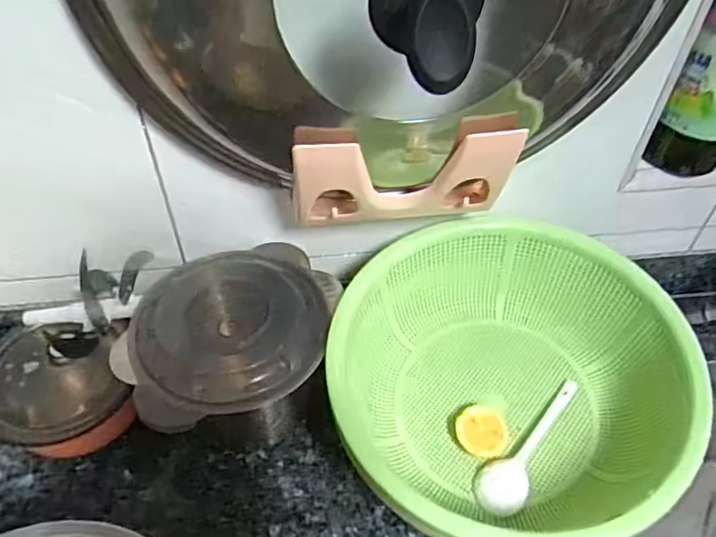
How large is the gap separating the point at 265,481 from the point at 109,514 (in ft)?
0.505

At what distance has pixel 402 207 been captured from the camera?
526mm

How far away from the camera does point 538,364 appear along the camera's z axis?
25.73 inches

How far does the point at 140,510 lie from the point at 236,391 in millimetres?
184

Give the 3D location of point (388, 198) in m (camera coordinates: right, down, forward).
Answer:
(0.027, -0.061, 0.520)

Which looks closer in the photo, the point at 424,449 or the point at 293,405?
the point at 424,449

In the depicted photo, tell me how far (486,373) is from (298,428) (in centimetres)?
21.3

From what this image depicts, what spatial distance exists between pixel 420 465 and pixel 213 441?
21.9cm

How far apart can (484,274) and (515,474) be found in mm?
213

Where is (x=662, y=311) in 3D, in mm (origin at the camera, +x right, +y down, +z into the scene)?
(287, 41, 561)

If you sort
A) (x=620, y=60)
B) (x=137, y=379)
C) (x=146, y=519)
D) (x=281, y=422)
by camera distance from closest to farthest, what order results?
(x=620, y=60) → (x=137, y=379) → (x=146, y=519) → (x=281, y=422)

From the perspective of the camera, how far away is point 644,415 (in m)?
0.555

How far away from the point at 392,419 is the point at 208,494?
200 mm

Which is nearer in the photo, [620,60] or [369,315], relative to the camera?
[620,60]

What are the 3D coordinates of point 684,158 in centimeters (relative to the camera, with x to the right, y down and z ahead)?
(35.7, -12.0, 65.1)

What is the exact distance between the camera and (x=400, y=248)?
2.045 feet

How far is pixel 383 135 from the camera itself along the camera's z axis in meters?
0.589

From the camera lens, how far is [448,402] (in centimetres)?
63.1

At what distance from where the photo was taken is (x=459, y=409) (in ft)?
2.021

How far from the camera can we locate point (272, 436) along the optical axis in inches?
25.04

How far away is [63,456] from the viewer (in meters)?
0.609

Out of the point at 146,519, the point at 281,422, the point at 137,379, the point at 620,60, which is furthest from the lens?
the point at 281,422

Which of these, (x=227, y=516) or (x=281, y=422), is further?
(x=281, y=422)
